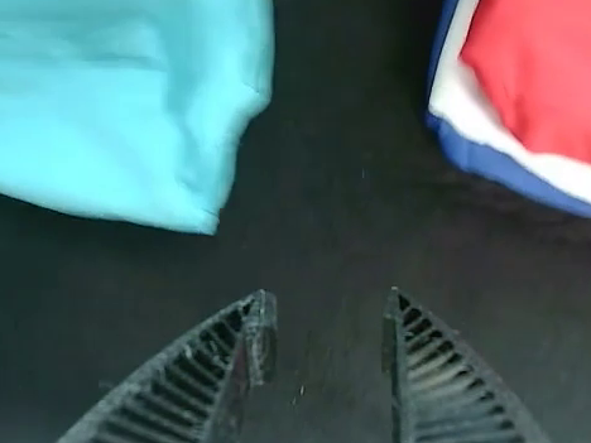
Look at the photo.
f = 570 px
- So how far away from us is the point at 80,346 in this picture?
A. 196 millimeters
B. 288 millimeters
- B
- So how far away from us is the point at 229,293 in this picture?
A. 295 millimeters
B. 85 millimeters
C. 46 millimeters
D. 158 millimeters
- A
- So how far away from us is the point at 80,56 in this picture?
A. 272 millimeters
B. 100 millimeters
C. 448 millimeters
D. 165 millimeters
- A
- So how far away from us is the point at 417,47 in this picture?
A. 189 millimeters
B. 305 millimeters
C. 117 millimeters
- B
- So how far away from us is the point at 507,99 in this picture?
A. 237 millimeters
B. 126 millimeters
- A
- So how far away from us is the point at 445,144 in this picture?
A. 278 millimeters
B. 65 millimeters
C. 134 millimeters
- A
